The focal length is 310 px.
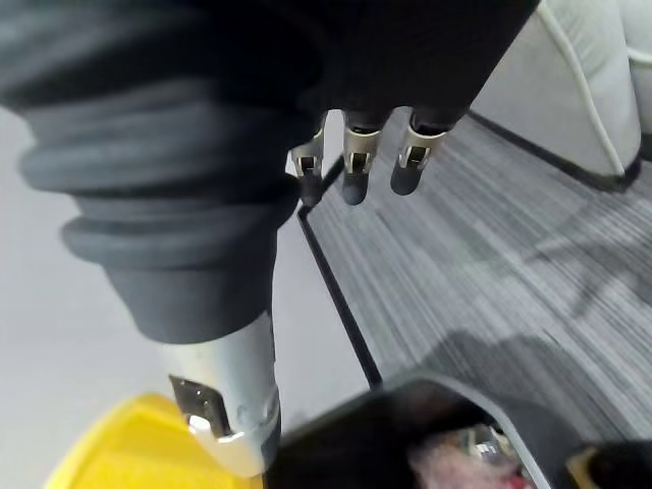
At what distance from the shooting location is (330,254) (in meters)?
1.030

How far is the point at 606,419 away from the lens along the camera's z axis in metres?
0.446

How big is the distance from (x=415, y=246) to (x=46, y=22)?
0.793 metres

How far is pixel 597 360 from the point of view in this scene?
47.2 cm

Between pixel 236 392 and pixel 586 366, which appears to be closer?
pixel 236 392

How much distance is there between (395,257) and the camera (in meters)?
0.815

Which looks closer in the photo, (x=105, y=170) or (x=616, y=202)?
(x=105, y=170)

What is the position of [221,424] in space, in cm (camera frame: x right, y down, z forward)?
(-2.0, 3.5, 6.5)

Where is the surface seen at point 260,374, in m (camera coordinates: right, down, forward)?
(-0.012, 0.025, 0.066)

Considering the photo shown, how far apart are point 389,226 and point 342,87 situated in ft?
2.681

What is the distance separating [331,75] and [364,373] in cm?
74.1

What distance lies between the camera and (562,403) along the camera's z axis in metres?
0.490

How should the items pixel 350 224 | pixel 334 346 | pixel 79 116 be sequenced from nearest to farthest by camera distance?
pixel 79 116 → pixel 334 346 → pixel 350 224

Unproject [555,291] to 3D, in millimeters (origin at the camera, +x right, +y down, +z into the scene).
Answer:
(417, 62, 538)

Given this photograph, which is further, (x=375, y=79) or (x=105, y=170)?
(x=375, y=79)

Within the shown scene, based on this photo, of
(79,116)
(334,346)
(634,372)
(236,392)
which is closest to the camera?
(79,116)

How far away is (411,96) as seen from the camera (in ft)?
0.241

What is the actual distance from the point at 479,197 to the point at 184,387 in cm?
75.4

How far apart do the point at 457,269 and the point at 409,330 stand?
0.181m

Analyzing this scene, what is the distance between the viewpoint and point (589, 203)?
0.537 m

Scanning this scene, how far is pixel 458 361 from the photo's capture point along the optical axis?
62.3 cm

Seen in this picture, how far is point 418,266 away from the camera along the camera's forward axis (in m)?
0.756
